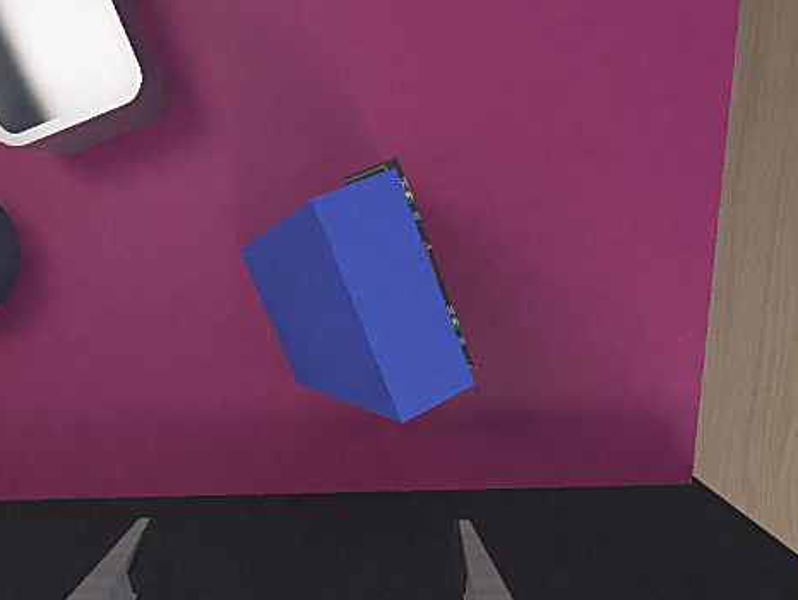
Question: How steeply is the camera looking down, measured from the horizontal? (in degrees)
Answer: roughly 83°

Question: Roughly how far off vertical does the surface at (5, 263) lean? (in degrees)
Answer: roughly 0°

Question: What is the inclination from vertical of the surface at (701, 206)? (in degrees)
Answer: roughly 90°

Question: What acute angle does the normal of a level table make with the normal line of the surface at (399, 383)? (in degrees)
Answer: roughly 23°

